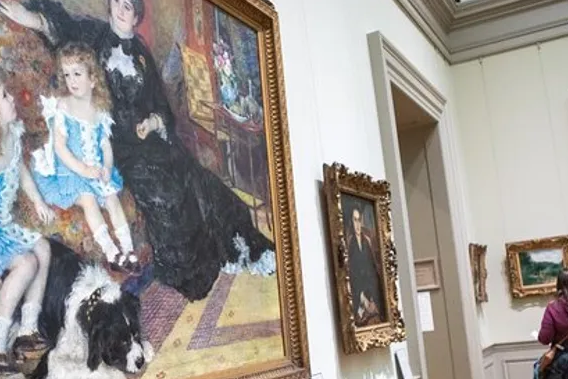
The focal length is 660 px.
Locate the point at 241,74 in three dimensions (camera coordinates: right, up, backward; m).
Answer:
(-0.24, 0.66, -3.86)

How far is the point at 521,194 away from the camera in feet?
31.4

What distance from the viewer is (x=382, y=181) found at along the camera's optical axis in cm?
579

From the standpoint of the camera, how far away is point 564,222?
928 cm

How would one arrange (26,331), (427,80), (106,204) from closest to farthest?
(26,331), (106,204), (427,80)

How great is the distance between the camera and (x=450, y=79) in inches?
397

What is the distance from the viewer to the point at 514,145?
31.9ft

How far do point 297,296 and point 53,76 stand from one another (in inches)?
75.5

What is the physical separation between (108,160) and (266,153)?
1364 mm

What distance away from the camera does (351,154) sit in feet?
18.2

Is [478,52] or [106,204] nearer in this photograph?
[106,204]

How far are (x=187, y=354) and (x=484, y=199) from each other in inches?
303

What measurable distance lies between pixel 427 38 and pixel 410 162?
1.68 meters

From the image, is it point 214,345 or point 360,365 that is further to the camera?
point 360,365

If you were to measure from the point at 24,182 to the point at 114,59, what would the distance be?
2.61 ft

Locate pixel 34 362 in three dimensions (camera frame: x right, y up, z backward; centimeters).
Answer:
(-83, -58, -218)

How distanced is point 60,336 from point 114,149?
0.82 m

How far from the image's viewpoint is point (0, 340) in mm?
2070

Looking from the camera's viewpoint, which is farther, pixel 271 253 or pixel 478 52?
pixel 478 52

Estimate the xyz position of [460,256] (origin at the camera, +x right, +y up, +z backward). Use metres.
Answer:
(2.25, -0.86, -8.47)

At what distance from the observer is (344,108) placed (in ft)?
18.2

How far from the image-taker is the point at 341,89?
557 centimetres

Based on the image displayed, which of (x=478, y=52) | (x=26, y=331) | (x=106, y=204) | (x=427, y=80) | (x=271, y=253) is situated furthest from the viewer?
(x=478, y=52)
